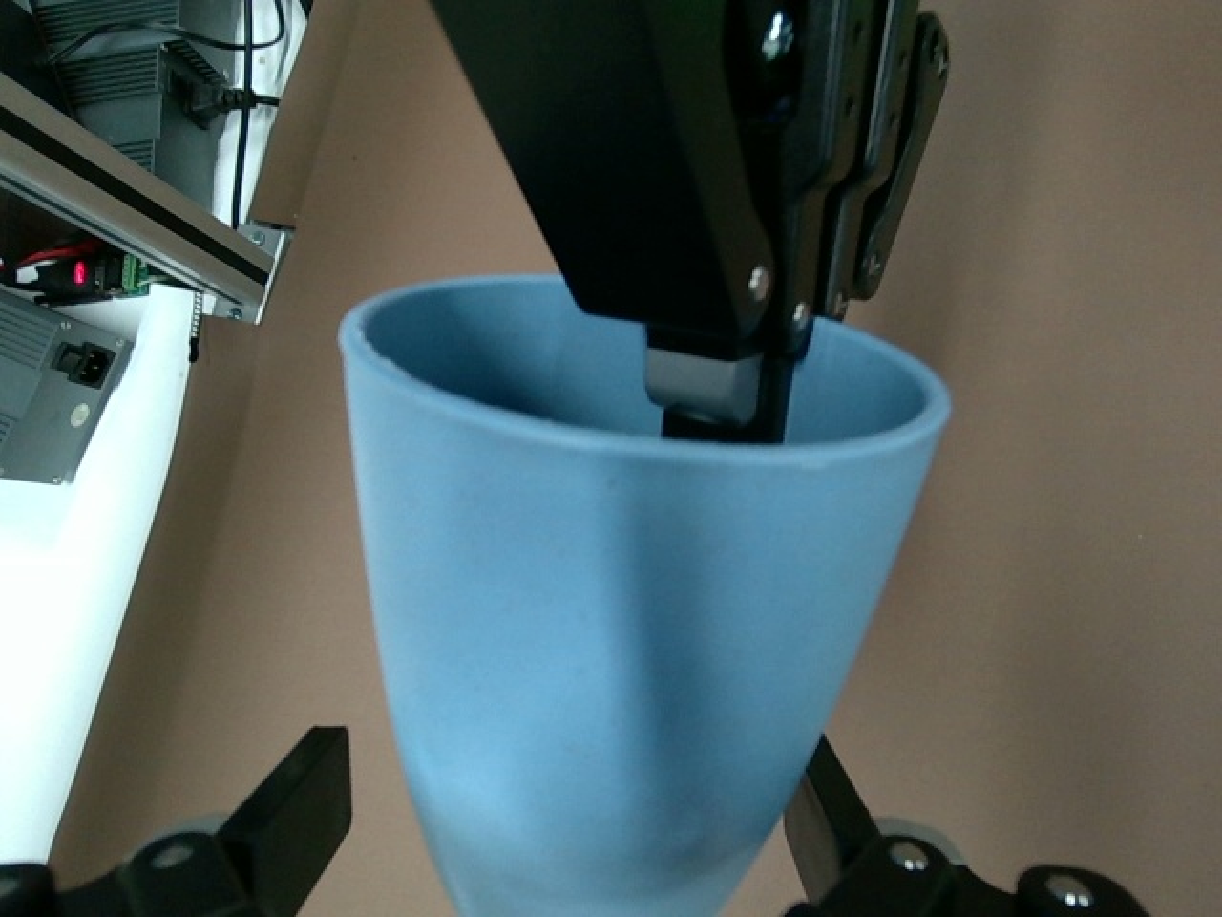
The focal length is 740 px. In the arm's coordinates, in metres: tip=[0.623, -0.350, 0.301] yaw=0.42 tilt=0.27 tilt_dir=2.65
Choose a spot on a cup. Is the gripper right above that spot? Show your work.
Cup: pixel (631, 633)
Where the gripper would land: (570, 746)
Error right in the picture ≈ 0.024 m
Error up in the picture ≈ 0.032 m
Picture right, in the arm's axes = (cos(yaw), sin(yaw)) = (cos(0.42), sin(0.42)) = (0.913, 0.408)
Picture up, in the arm's axes = (-sin(yaw), cos(yaw)) = (-0.408, 0.913)
Move = error right * picture right + error up * picture up = 0.024 * (0.913, 0.408) + 0.032 * (-0.408, 0.913) = (0.009, 0.039) m
New position = tip + move = (0.623, -0.350) + (0.009, 0.039) = (0.632, -0.311) m
Distance to move = sqrt(0.009^2 + 0.039^2) = 0.040 m
Lined up (within 0.02 m)? 0.040 >= 0.02, so no
